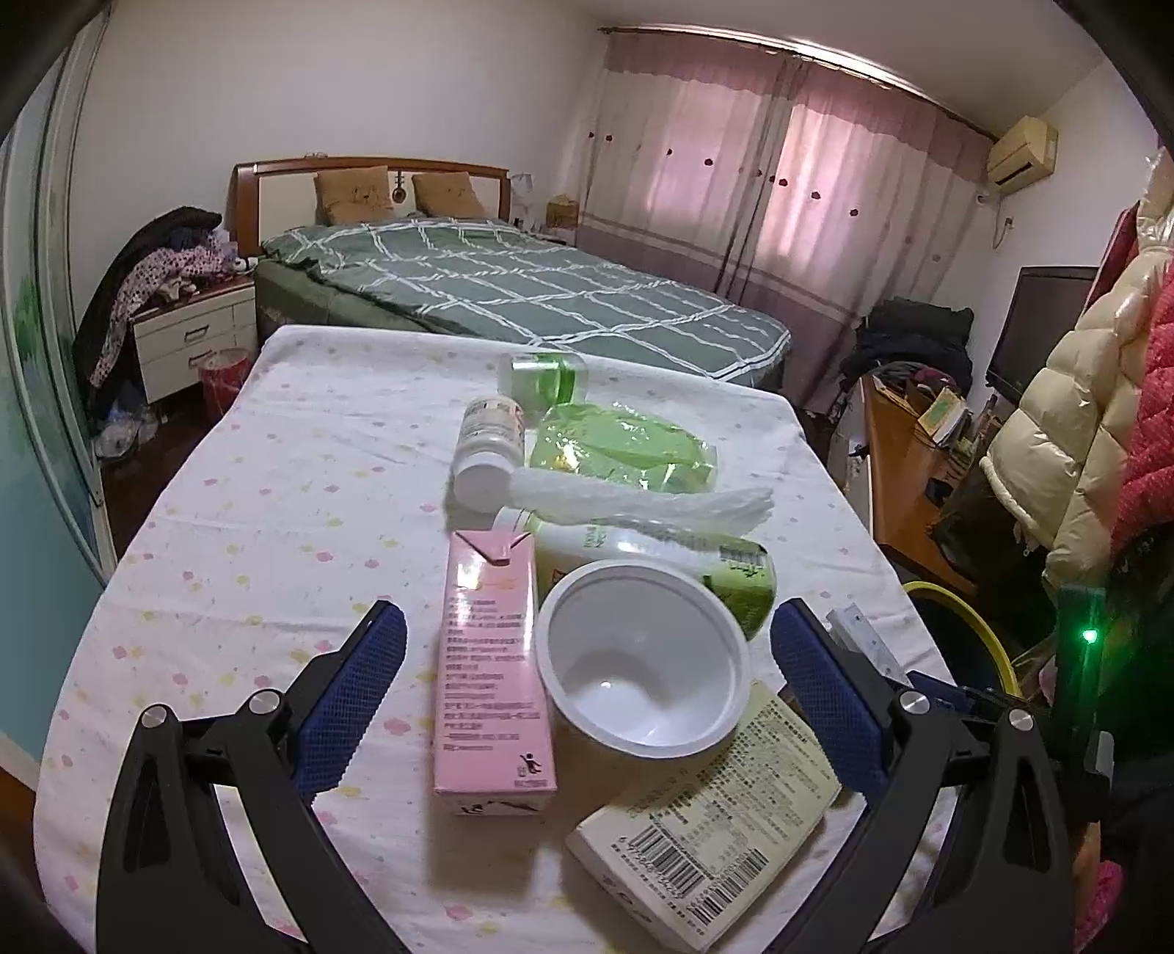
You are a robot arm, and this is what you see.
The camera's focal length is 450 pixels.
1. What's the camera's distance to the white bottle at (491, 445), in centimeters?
Estimated at 28.2 centimeters.
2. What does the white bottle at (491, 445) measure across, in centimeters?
Probably around 4.5 centimeters.
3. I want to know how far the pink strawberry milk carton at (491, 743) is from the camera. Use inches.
5.3 inches from the camera.
